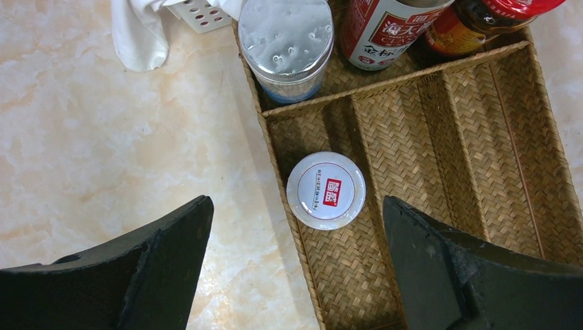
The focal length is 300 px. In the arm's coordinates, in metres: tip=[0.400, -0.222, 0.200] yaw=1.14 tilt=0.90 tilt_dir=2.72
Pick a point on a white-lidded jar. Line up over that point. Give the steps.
White-lidded jar: pixel (326, 187)
Where the gripper would land: (297, 193)
Error right in the image ≈ 0.022 m
Error up in the image ≈ 0.004 m
Image right, in the arm's axes = (cos(yaw), sin(yaw)) = (cos(1.14), sin(1.14)) = (0.418, 0.909)
Image up, in the arm's axes = (-sin(yaw), cos(yaw)) = (-0.909, 0.418)
Move = error right × image right + error up × image up = 0.022 × (0.418, 0.909) + 0.004 × (-0.909, 0.418) = (0.006, 0.022) m
Goal = tip + move = (0.400, -0.222) + (0.006, 0.022) = (0.406, -0.200) m
Distance to move = √(0.006² + 0.022²) = 0.023 m
Lined up before the move (within 0.02 m)? 0.023 ≥ 0.02, so no
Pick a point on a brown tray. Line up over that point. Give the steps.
Brown tray: pixel (444, 128)
Where the gripper would land: (297, 193)
Error right in the image ≈ 0.144 m
Error up in the image ≈ 0.058 m
Image right, in the arm's axes = (cos(yaw), sin(yaw)) = (cos(1.14), sin(1.14)) = (0.418, 0.909)
Image up, in the arm's axes = (-sin(yaw), cos(yaw)) = (-0.909, 0.418)
Move = error right × image right + error up × image up = 0.144 × (0.418, 0.909) + 0.058 × (-0.909, 0.418) = (0.007, 0.155) m
Goal = tip + move = (0.400, -0.222) + (0.007, 0.155) = (0.407, -0.067) m
Distance to move = √(0.007² + 0.155²) = 0.155 m
Lined up before the move (within 0.02 m)? 0.155 ≥ 0.02, so no
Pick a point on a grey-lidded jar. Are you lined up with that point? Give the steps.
Grey-lidded jar: pixel (286, 30)
Where the gripper would land: (297, 193)
Error right in the image ≈ -0.006 m
Error up in the image ≈ 0.099 m
Image right, in the arm's axes = (cos(yaw), sin(yaw)) = (cos(1.14), sin(1.14)) = (0.418, 0.909)
Image up, in the arm's axes = (-sin(yaw), cos(yaw)) = (-0.909, 0.418)
Move = error right × image right + error up × image up = -0.006 × (0.418, 0.909) + 0.099 × (-0.909, 0.418) = (-0.092, 0.036) m
Goal = tip + move = (0.400, -0.222) + (-0.092, 0.036) = (0.308, -0.186) m
Distance to move = √((-0.092)² + 0.036²) = 0.099 m
Lined up (within 0.02 m)? 0.099 ≥ 0.02, so no
